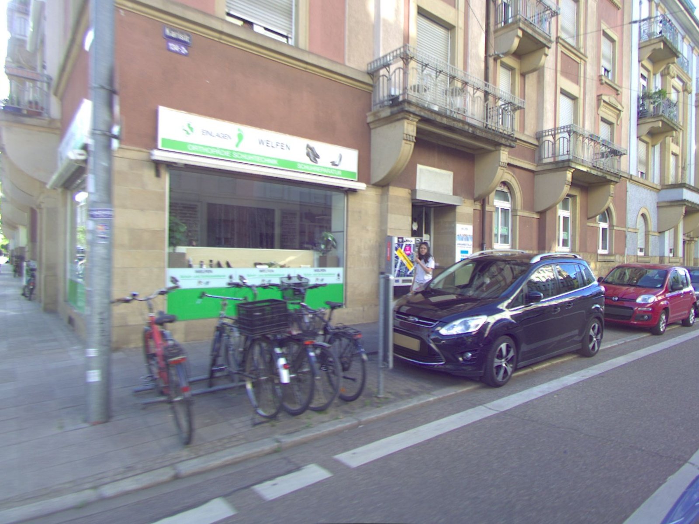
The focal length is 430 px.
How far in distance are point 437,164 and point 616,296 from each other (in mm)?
4976

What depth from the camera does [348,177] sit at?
8796mm

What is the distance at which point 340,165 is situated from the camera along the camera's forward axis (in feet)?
28.1

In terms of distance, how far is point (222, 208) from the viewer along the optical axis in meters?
11.7

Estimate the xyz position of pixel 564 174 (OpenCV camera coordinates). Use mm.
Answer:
(6470, -2541, 12808)

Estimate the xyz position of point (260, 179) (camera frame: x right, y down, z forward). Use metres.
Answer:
(-1.60, -1.44, 7.89)

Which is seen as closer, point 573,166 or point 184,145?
point 184,145

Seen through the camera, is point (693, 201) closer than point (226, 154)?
No

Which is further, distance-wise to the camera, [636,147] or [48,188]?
[636,147]

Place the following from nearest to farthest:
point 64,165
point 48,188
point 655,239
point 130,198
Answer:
point 130,198, point 64,165, point 48,188, point 655,239

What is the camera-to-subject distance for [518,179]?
12.8 m

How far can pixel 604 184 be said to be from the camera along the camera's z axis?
590 inches

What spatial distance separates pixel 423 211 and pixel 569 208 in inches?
215

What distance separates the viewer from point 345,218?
8.91m

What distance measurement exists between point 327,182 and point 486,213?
544cm

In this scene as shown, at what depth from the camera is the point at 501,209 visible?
12722mm

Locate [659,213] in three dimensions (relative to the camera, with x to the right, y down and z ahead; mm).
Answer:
(15107, -2281, 20607)

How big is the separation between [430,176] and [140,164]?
615 centimetres

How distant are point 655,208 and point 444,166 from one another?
1587 cm

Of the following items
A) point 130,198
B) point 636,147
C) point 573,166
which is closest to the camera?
point 130,198

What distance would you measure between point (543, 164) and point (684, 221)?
49.7 feet

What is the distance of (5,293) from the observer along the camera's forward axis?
14087mm

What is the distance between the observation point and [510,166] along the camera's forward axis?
41.1 ft
